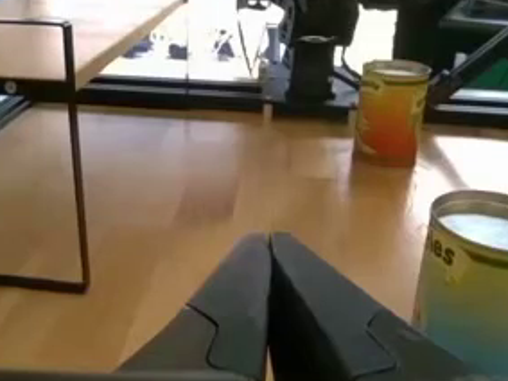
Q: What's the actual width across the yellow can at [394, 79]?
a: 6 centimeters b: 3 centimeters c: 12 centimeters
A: a
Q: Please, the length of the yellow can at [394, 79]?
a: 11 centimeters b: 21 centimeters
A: a
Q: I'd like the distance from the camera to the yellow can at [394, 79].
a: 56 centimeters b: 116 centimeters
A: a
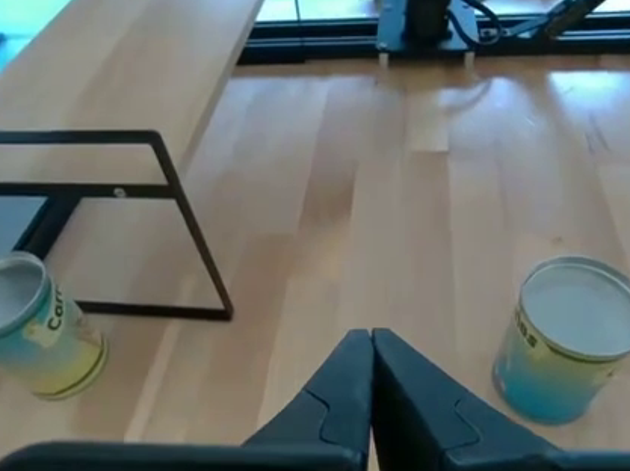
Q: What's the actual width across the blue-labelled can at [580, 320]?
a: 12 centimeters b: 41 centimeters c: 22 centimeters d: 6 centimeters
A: d
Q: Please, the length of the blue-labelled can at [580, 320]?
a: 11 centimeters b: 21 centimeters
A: a
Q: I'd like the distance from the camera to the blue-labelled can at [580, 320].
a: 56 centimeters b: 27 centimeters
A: b
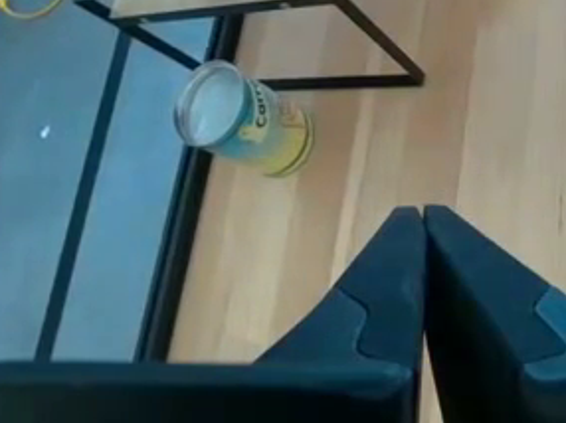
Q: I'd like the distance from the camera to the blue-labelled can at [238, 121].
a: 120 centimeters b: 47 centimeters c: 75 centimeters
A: b
